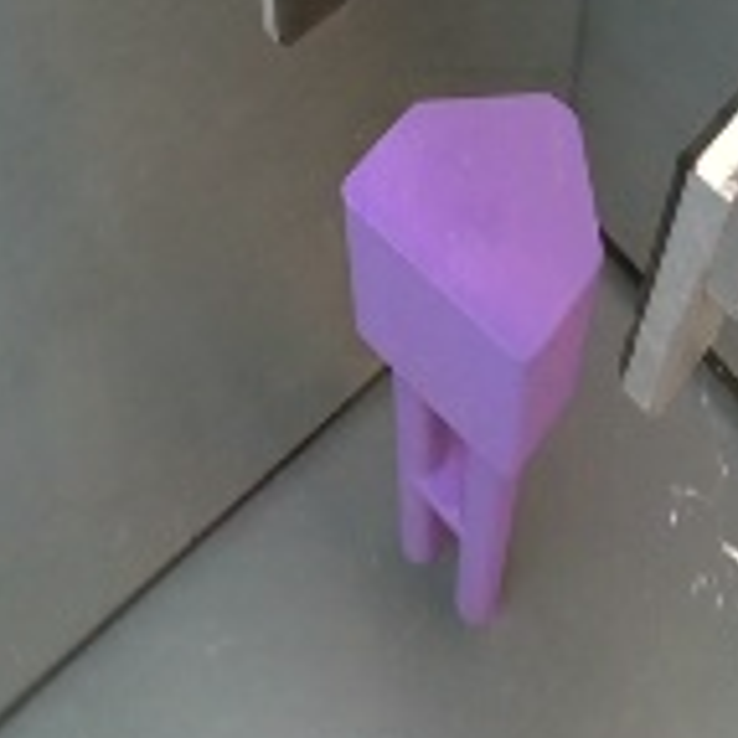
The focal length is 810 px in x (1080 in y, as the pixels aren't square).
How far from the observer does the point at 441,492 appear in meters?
0.25

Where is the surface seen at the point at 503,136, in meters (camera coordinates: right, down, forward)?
(0.030, -0.039, 0.180)

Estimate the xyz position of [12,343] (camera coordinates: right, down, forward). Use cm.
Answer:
(-11.5, -0.6, 26.7)

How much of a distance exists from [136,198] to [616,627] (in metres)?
0.20

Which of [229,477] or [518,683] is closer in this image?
[518,683]

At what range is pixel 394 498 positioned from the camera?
313 millimetres

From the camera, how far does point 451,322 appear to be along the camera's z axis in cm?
17.0

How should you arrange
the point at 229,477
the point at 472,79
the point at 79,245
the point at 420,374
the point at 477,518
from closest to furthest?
the point at 420,374 < the point at 477,518 < the point at 79,245 < the point at 229,477 < the point at 472,79

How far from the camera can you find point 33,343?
0.27 meters

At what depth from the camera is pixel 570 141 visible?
17.9 centimetres

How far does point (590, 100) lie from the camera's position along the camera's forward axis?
0.35 meters

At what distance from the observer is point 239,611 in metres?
0.30

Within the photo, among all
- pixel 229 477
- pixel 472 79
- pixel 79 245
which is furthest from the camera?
pixel 472 79

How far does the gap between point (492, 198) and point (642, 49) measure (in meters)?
0.20

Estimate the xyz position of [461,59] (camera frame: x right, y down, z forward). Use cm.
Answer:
(3.8, -9.4, 32.2)

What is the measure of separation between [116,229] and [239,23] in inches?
2.73

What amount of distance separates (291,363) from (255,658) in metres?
0.08

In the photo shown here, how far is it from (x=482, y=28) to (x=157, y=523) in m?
0.19

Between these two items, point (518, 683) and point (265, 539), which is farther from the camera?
point (265, 539)

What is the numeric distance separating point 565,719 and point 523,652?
0.071ft

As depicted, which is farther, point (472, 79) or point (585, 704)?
point (472, 79)

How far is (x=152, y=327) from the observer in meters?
0.28

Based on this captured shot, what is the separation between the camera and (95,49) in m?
0.27
